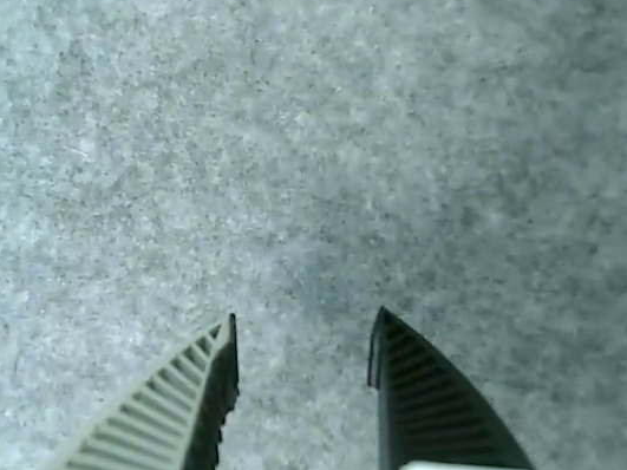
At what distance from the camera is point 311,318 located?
0.460 ft

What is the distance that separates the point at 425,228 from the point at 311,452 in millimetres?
66

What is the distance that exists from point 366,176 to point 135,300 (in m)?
0.070

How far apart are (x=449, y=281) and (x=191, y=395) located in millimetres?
73

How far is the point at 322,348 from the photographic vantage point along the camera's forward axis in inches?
5.53

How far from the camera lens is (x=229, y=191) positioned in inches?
5.52

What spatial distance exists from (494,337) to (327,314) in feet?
0.139

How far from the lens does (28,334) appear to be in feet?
0.479

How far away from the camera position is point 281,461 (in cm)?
14.3

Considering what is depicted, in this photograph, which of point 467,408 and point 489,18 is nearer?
point 467,408

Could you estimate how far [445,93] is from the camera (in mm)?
135

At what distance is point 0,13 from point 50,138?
36 millimetres

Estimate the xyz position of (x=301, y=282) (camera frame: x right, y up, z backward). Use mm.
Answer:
(-3, -13, -140)

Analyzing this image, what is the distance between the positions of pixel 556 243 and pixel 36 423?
0.147 meters

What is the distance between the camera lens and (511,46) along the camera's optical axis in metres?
0.133

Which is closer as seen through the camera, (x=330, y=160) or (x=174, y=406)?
(x=174, y=406)

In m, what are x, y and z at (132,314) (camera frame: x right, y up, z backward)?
(-0.049, -0.022, -0.144)

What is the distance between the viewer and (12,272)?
0.146 m

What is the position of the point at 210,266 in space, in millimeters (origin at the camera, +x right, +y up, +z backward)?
(-27, -8, -142)

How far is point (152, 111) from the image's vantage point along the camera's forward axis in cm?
14.0
